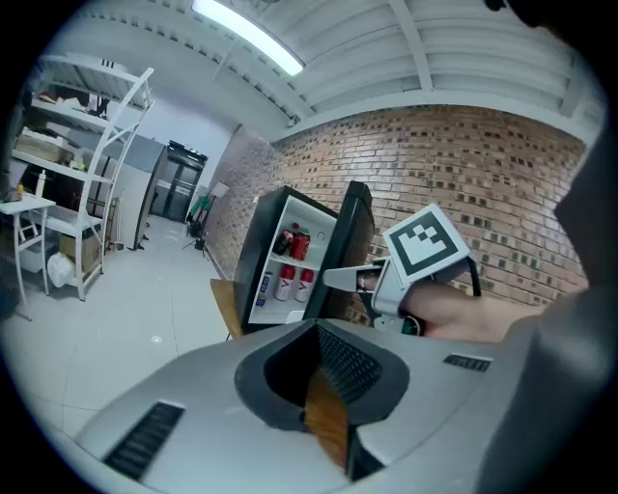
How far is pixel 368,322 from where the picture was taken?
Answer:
approx. 0.8 m
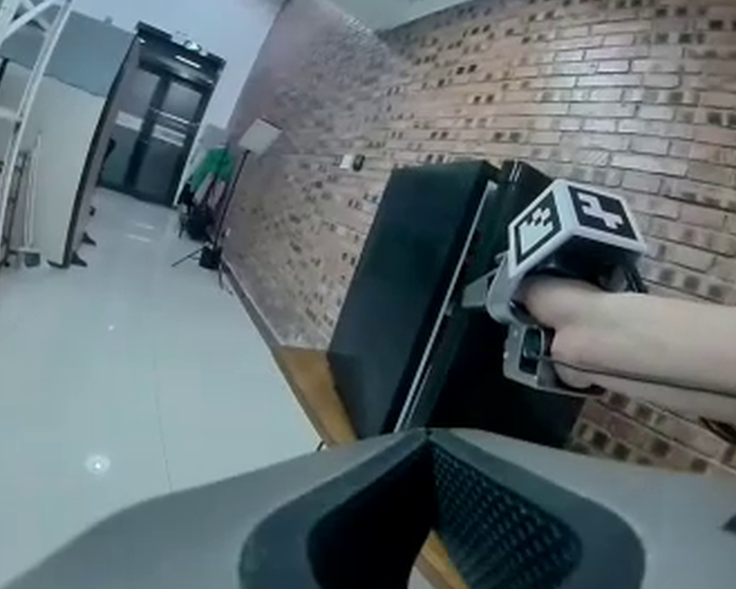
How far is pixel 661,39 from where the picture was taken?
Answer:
approx. 0.7 m
